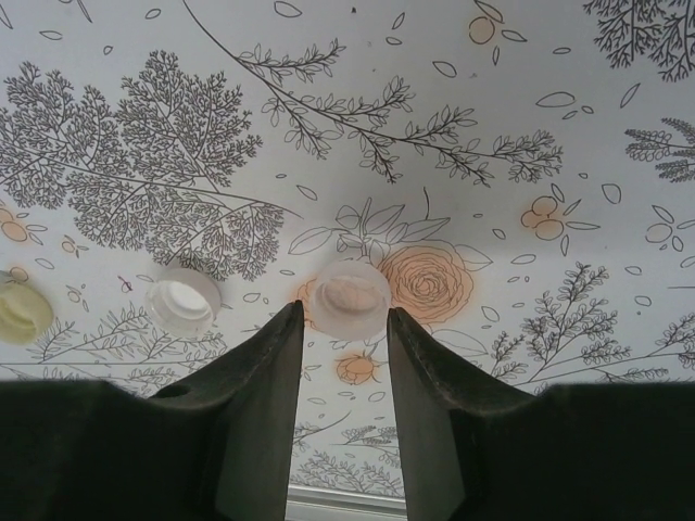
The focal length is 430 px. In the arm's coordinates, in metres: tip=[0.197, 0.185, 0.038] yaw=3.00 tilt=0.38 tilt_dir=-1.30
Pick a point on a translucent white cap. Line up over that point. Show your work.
Translucent white cap: pixel (350, 299)
Going straight down, the gripper lands at: (356, 273)
Error right in the picture ≈ -0.002 m
Error up in the picture ≈ -0.011 m
Picture right, in the arm's axes = (cos(yaw), sin(yaw)) = (cos(3.00), sin(3.00)) = (-0.990, 0.141)
Picture up, in the arm's axes = (-sin(yaw), cos(yaw)) = (-0.141, -0.990)
Move = error right × picture right + error up × picture up = -0.002 × (-0.990, 0.141) + (-0.011) × (-0.141, -0.990) = (0.004, 0.011) m
Target = tip + move = (0.197, 0.185) + (0.004, 0.011) = (0.201, 0.196) m
Distance to move = √(0.004² + 0.011²) = 0.012 m
Already lined up (within 0.02 m)? 0.012 < 0.02, so yes
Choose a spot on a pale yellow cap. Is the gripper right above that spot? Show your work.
Pale yellow cap: pixel (16, 309)
Going straight down, the gripper lands at: (356, 273)
Error right in the picture ≈ -0.169 m
Error up in the picture ≈ -0.035 m
Picture right, in the arm's axes = (cos(yaw), sin(yaw)) = (cos(3.00), sin(3.00)) = (-0.990, 0.141)
Picture up, in the arm's axes = (-sin(yaw), cos(yaw)) = (-0.141, -0.990)
Move = error right × picture right + error up × picture up = -0.169 × (-0.990, 0.141) + (-0.035) × (-0.141, -0.990) = (0.172, 0.011) m
Target = tip + move = (0.197, 0.185) + (0.172, 0.011) = (0.369, 0.196) m
Distance to move = √(0.172² + 0.011²) = 0.172 m
Lined up (within 0.02 m)? 0.172 ≥ 0.02, so no
